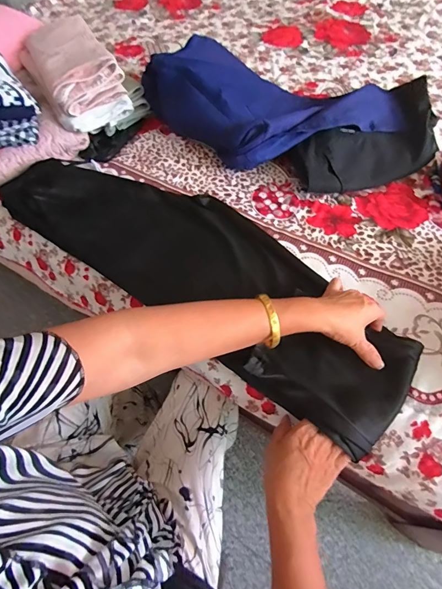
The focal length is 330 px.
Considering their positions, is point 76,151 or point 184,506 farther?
point 76,151

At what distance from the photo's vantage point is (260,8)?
1002mm

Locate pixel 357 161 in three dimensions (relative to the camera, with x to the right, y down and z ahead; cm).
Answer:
(24.8, -24.4, 59.8)

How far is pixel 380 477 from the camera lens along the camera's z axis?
1.337ft

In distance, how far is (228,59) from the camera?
0.706 m

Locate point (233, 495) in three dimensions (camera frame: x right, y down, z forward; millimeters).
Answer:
(31, 480, 796)

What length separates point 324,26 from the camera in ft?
3.005

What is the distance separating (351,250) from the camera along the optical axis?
526mm

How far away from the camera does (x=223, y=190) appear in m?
0.616

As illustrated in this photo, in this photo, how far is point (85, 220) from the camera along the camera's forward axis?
1.841 ft

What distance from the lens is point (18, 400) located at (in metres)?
0.222

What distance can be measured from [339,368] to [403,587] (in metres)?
0.629

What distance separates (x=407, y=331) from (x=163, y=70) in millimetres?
631

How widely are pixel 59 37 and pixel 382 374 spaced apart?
857 millimetres

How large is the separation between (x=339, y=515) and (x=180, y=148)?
0.891 m

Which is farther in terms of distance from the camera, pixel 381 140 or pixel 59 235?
pixel 381 140

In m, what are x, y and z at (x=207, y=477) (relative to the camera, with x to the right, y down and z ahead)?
(-0.019, 0.253, 0.461)

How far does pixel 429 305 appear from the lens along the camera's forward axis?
0.471 metres

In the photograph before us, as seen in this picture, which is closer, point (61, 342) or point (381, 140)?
point (61, 342)

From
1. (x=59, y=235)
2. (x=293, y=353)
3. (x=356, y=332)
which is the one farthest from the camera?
(x=59, y=235)

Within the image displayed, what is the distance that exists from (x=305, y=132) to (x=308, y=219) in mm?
169

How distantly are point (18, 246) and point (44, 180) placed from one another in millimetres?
129

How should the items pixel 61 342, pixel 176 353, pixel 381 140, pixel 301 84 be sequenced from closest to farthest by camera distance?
1. pixel 61 342
2. pixel 176 353
3. pixel 381 140
4. pixel 301 84
